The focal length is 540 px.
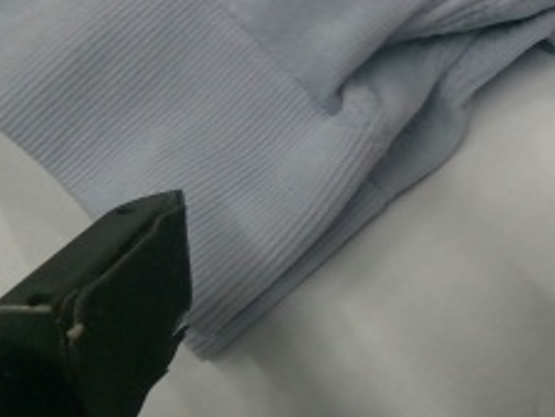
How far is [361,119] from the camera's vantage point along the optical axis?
0.12 metres

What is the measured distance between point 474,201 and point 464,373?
0.04 meters

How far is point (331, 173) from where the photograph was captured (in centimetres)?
12.3

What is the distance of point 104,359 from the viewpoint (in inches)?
2.80

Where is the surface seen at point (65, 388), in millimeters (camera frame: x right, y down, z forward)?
(-24, 21, 67)

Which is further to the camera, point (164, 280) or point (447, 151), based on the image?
point (447, 151)

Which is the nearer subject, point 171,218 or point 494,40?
point 171,218

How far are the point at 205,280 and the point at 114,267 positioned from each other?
4.9cm

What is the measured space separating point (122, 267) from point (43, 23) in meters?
0.09

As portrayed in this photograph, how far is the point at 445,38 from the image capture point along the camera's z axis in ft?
0.44

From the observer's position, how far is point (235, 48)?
0.425 ft

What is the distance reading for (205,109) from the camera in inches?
5.16

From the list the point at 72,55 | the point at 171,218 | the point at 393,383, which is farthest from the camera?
the point at 72,55

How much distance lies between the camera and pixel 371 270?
12.6 centimetres

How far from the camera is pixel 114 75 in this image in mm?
133

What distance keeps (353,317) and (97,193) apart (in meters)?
0.07

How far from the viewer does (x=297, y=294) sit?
0.417 ft

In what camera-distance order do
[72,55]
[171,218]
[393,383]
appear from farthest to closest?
[72,55], [393,383], [171,218]

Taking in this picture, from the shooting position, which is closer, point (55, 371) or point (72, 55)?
point (55, 371)

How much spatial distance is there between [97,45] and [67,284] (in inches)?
3.18

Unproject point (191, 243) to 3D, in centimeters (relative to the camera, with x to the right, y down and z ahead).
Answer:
(-1.9, 0.8, 12.5)

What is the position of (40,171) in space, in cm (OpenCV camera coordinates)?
(-6.7, -1.1, 16.6)

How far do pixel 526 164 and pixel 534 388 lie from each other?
0.06 metres
